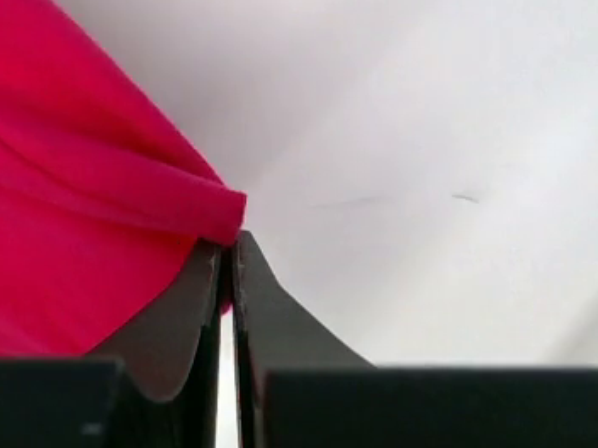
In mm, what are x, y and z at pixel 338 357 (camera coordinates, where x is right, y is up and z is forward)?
(5, -16, 84)

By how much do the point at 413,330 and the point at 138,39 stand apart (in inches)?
8.36

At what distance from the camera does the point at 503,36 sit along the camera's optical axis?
0.38 metres

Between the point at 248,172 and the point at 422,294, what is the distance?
11.7 cm

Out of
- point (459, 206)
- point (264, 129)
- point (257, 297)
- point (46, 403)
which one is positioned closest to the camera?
point (46, 403)

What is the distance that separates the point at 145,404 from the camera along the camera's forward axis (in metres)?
0.04

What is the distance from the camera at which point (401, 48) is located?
362 mm

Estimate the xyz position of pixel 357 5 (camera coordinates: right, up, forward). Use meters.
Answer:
(0.031, 0.118, 0.353)

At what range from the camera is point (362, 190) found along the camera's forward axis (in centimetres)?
36.1

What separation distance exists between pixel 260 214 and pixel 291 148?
0.125ft

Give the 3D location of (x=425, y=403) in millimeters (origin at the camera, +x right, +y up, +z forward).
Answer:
(6, -9, 34)

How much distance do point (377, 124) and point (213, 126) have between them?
9.0cm

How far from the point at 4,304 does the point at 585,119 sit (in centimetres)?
32.8

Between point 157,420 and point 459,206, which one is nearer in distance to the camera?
point 157,420

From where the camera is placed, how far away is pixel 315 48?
34.8 centimetres

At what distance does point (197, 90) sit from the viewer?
333mm

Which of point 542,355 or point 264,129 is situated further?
point 542,355

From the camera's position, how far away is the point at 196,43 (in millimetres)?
331

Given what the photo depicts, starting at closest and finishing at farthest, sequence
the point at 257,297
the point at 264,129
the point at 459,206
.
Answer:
the point at 257,297, the point at 264,129, the point at 459,206

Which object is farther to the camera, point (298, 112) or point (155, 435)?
point (298, 112)

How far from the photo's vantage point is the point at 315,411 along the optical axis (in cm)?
3.3

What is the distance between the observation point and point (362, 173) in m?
0.36
